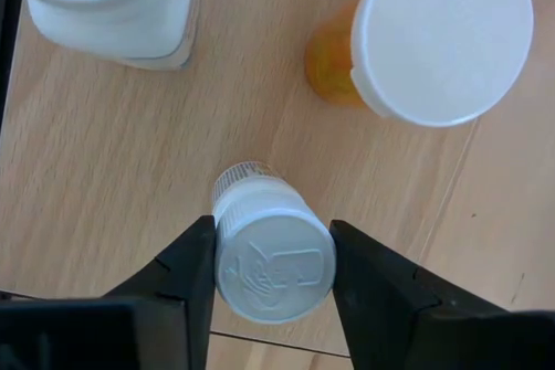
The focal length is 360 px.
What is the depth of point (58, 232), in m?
0.188
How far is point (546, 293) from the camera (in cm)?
24.5
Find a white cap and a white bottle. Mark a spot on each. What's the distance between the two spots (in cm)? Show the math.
White cap: pixel (432, 43), depth ~ 9.0 cm
White bottle: pixel (106, 11), depth ~ 7.4 cm
Gap across the image ~ 7.6 cm
Depth gap = 9.0 - 7.4 = 1.6 cm
Distance = sqrt(gap across the image**2 + depth gap**2) = sqrt(7.6**2 + 1.6**2) = 7.8 cm
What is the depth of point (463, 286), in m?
0.236
